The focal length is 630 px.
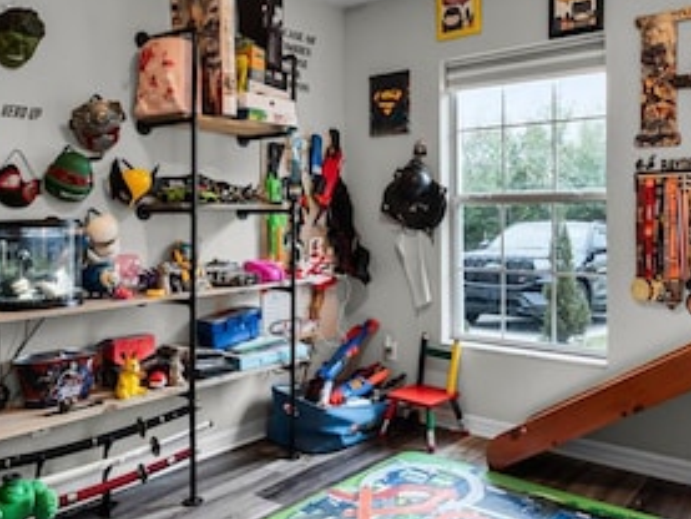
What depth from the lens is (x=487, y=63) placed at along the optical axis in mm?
3492

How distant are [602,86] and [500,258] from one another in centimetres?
109

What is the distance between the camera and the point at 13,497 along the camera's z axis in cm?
235

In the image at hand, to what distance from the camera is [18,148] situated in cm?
261

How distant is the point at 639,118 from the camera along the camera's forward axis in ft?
9.68

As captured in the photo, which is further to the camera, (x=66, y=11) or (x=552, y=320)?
(x=552, y=320)

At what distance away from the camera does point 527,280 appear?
3535 mm

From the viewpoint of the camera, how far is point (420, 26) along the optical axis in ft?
12.1

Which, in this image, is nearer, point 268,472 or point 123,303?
point 123,303

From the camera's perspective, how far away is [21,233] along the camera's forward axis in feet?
8.06

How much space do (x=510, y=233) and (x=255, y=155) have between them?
152 centimetres

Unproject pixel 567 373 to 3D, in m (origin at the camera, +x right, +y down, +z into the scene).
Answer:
(1.16, 0.58, 3.30)

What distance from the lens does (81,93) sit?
2802 mm

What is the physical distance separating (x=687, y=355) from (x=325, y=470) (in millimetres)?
1734

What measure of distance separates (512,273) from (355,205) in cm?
110

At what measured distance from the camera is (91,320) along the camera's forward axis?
9.45 ft

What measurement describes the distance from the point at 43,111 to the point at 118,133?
0.32 meters

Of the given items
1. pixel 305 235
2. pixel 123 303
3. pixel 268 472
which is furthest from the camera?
pixel 305 235

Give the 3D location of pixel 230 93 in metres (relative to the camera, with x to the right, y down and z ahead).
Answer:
(-0.52, -0.77, 2.85)

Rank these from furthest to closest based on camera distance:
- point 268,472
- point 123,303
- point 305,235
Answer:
point 305,235
point 268,472
point 123,303

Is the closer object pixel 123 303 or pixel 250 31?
pixel 123 303

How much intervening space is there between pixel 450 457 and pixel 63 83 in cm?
257

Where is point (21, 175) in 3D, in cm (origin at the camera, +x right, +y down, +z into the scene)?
(-131, -35, 260)
